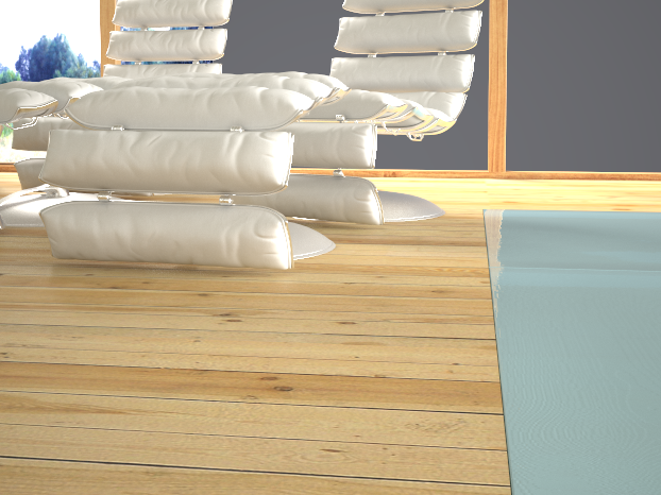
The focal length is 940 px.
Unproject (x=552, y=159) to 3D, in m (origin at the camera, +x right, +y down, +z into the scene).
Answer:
(1.03, -0.41, 4.33)

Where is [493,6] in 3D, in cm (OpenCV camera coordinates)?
(75, -111, 424)

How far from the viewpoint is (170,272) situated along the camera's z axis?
79.7 inches

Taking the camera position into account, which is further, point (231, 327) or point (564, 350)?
point (231, 327)

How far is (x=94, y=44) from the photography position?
84.1 feet

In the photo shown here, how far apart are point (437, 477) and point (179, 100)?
133 cm

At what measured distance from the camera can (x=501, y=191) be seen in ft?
12.3

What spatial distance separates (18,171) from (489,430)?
2.87 m

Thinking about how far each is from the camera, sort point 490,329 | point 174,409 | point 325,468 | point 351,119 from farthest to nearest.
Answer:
point 351,119
point 490,329
point 174,409
point 325,468

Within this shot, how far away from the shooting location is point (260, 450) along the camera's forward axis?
101cm

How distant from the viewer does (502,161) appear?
4.35 metres

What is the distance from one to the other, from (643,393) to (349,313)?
57 centimetres

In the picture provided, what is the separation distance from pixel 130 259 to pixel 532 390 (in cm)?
108

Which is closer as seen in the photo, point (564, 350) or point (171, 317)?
point (564, 350)

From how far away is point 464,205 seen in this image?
3272 mm

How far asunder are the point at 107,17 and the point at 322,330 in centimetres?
342

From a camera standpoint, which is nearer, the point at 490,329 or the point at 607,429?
the point at 607,429

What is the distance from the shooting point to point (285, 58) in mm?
4443

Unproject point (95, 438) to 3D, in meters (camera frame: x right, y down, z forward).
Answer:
(-0.26, 0.21, 1.05)

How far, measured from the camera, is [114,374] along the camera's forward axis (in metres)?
1.29

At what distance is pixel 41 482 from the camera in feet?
3.07

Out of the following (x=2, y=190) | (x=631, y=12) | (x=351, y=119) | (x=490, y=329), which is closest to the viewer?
(x=490, y=329)

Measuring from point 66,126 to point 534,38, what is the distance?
84.2 inches
